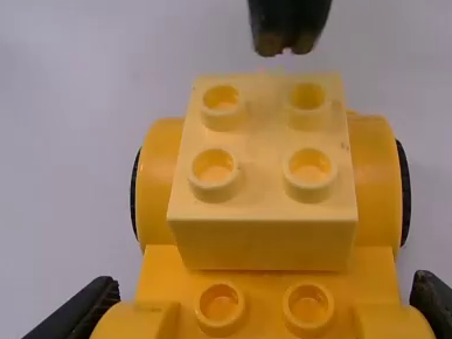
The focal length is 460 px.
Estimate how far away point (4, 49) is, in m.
0.191
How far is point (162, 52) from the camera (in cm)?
18.1
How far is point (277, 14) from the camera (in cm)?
6.6
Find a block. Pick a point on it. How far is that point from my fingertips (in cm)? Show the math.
Where the fingertips would meet: pixel (261, 300), depth ≈ 9.5 cm
Block: pixel (263, 198), depth ≈ 7.6 cm
Forward = object depth - fingertip depth = 7.6 - 9.5 = -1.9 cm
Right of the fingertips ≈ 0.0 cm
Down from the fingertips ≈ -2.4 cm
Distance = sqrt(forward^2 + right^2 + down^2) = sqrt((-1.9)^2 + 0.0^2 + (-2.4)^2) = 3.1 cm
